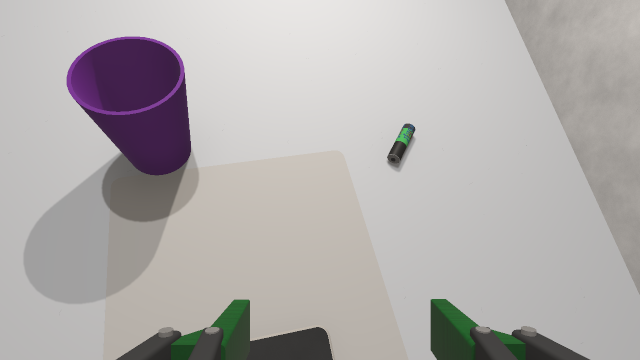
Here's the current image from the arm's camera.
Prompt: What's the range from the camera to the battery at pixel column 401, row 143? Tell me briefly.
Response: Estimated at 39 centimeters.

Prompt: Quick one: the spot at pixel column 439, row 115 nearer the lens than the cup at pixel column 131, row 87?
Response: Nope.

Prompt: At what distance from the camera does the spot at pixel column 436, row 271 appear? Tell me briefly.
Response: I'd estimate 34 centimeters.

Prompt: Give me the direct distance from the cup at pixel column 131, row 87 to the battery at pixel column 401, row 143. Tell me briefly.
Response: It comes to 27 centimeters.

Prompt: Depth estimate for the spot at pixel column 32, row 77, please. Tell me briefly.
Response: Close to 40 centimeters.

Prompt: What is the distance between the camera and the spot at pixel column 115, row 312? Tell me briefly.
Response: Somewhere near 29 centimeters.

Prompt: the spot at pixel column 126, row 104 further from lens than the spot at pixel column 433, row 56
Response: Nope.

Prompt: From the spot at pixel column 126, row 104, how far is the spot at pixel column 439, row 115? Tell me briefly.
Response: Around 34 centimeters, point to point.

